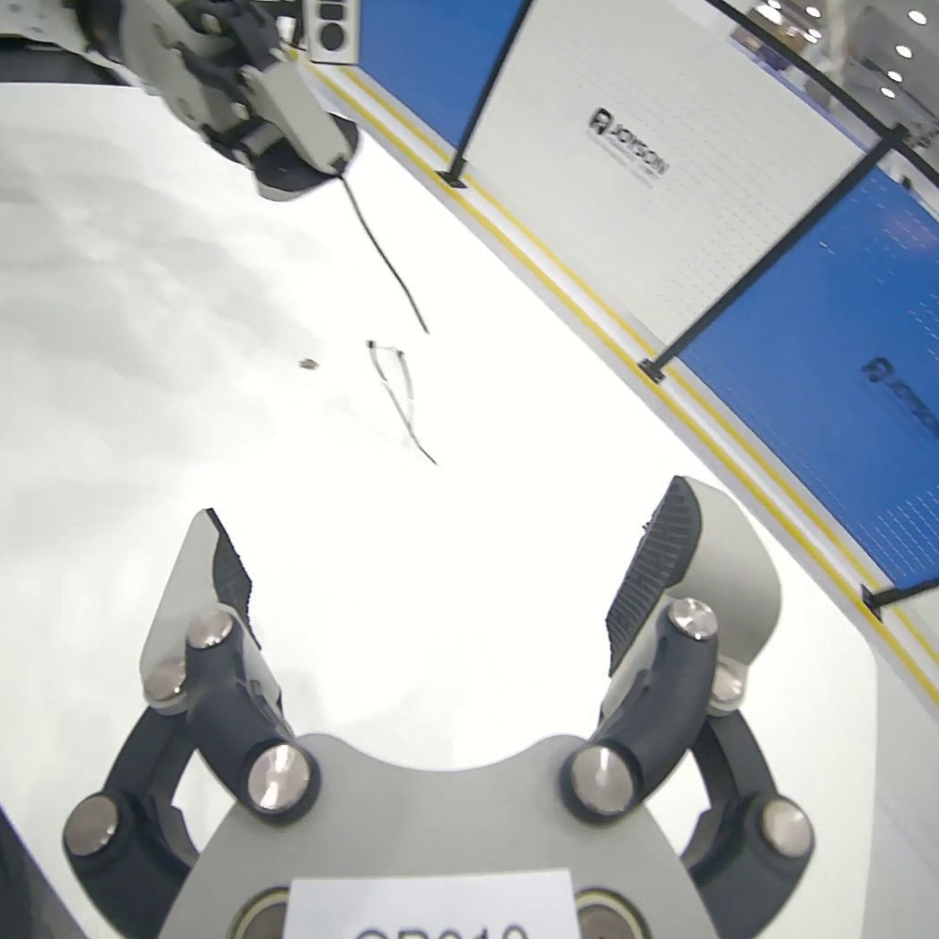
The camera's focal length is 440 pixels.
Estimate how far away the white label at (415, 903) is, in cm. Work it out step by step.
True span ≈ 3.2 cm
Edge pixels: (287, 903), (574, 903)
Span in the image = 574 − 287 = 287 px
Distance = focal length × true span / span in the image = 440 × 3.2 / 287 = 4.9 cm
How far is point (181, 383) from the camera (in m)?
0.266
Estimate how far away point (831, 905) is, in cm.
26.6
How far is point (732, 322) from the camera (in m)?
1.688
